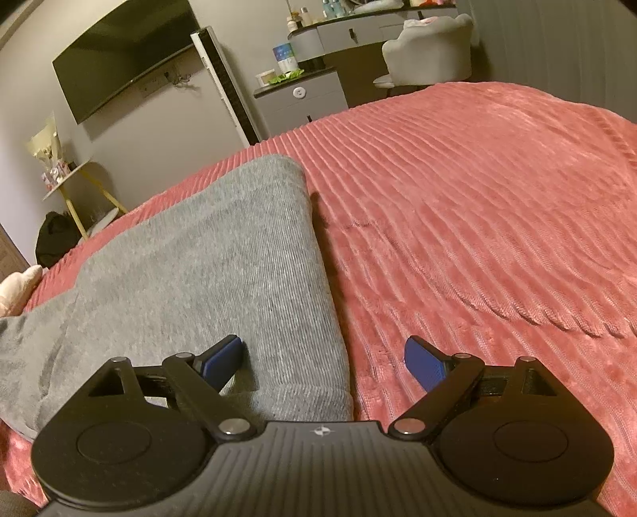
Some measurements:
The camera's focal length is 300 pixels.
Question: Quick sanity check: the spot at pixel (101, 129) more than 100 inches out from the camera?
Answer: no

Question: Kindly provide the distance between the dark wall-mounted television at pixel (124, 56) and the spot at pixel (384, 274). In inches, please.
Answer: 84.3 inches

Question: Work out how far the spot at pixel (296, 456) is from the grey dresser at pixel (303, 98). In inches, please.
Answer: 58.8 inches

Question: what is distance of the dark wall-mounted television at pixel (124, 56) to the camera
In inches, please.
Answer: 46.1 inches

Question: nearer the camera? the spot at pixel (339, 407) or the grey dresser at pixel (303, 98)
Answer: the spot at pixel (339, 407)

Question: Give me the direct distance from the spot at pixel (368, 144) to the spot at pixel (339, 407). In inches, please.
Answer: 12.6 inches

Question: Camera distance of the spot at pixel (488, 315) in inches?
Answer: 5.8 inches

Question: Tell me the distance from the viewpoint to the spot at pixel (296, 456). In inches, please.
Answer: 1.9 inches

